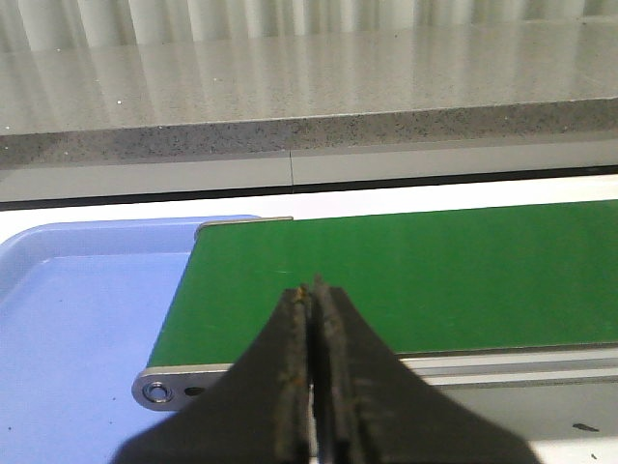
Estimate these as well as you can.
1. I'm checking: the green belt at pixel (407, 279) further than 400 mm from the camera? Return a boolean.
False
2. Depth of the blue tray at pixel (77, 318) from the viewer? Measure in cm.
~39 cm.
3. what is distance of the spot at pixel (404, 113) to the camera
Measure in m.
~0.53 m.
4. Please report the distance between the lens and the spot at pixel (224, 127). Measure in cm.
~53 cm.
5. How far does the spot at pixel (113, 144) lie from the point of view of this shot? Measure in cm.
~54 cm.
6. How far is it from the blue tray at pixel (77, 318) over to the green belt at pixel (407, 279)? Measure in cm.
~27 cm.
